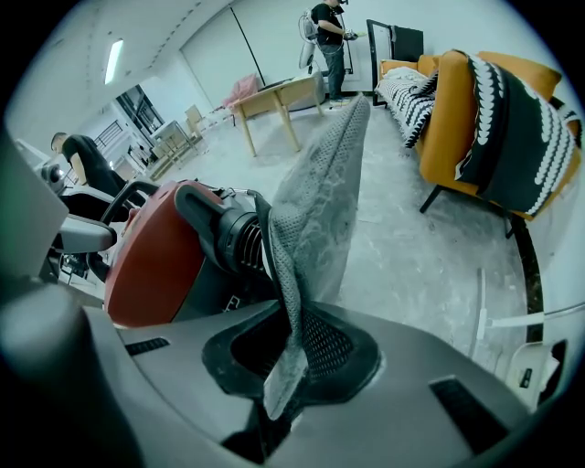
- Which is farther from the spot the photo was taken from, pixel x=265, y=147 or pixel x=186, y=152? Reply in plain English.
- Of pixel x=265, y=147 and pixel x=186, y=152, the one with the larger depth is pixel x=186, y=152.
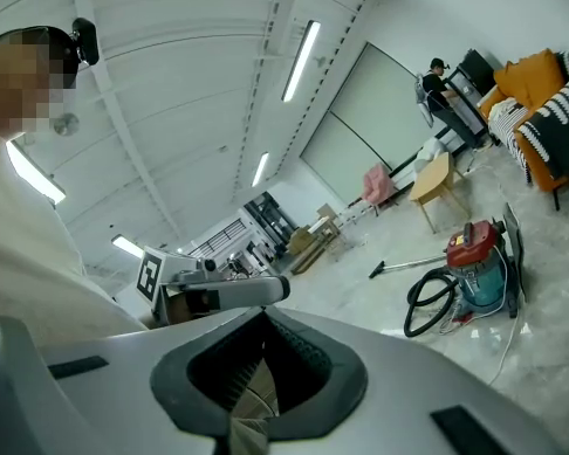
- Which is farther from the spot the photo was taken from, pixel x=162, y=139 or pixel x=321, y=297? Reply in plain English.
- Of pixel x=162, y=139 and pixel x=321, y=297, the one with the larger depth is pixel x=321, y=297.
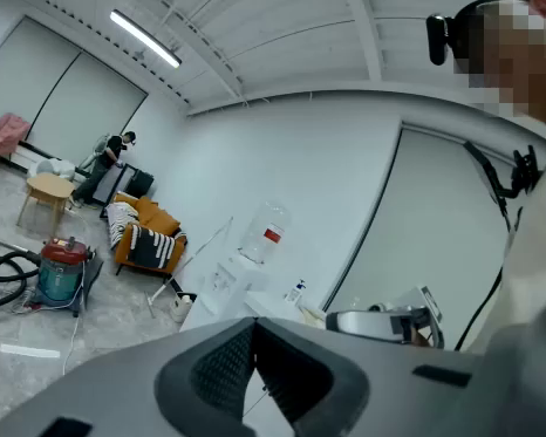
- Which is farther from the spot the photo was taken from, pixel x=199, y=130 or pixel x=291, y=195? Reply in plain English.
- Of pixel x=199, y=130 and pixel x=291, y=195, the one with the larger depth is pixel x=199, y=130.
